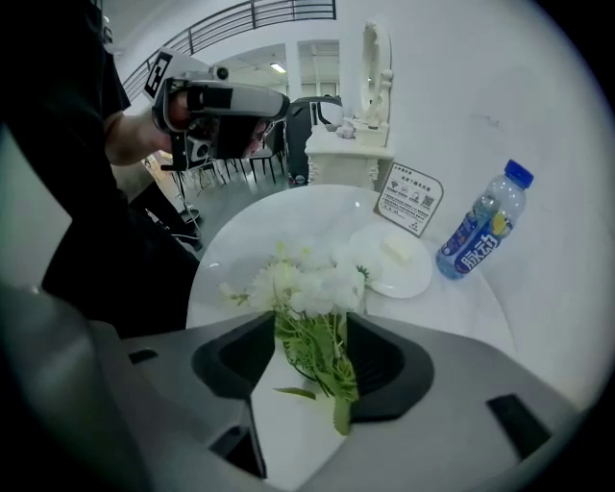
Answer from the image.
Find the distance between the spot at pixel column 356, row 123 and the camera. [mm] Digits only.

779

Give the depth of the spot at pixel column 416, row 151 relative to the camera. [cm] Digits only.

43.9

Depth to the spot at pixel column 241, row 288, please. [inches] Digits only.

8.5

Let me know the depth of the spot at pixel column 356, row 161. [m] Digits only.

0.714

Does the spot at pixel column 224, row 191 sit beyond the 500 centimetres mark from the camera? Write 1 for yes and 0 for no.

0

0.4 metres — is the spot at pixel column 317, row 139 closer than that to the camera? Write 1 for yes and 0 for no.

0

